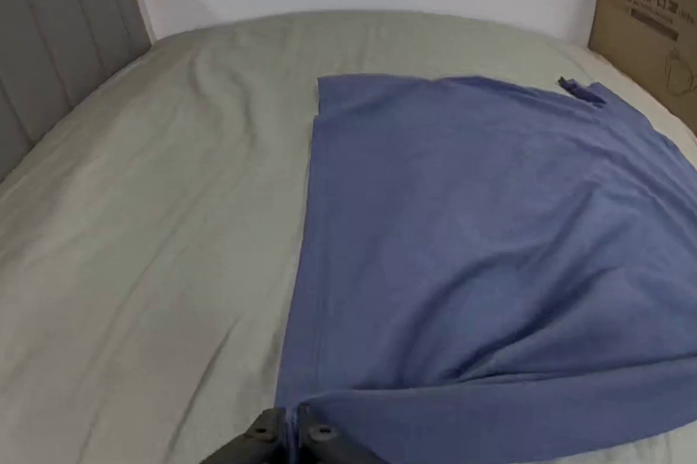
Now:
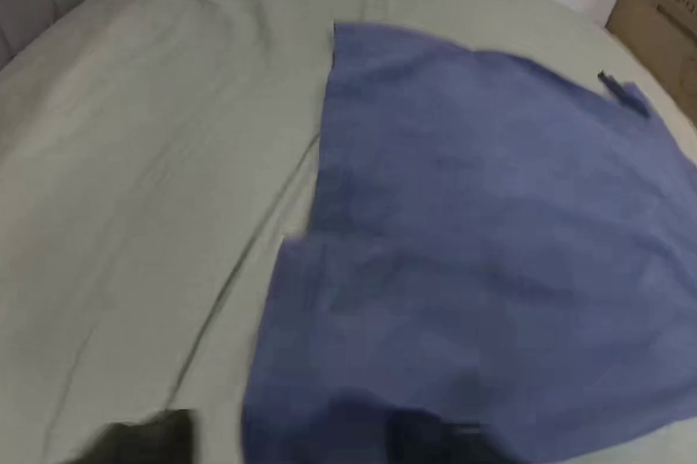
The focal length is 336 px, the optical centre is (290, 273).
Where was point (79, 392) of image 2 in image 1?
[97, 447]
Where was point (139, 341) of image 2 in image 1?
[146, 406]
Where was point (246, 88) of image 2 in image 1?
[234, 180]
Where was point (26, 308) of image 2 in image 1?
[54, 378]
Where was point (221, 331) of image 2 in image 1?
[211, 396]
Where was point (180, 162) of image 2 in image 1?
[179, 253]
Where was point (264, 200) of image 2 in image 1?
[247, 284]
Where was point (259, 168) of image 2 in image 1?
[244, 255]
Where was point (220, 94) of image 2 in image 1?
[212, 188]
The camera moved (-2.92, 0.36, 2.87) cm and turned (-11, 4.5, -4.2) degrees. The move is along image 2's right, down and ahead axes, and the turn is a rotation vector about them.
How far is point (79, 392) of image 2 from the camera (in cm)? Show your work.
Match in image 1: (97, 447)
Lens distortion: too large to triangulate
Depth by eye ≈ 13.7 cm
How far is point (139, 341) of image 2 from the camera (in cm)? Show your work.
Match in image 1: (146, 406)
Lens distortion: too large to triangulate
Depth by eye ≈ 14.9 cm
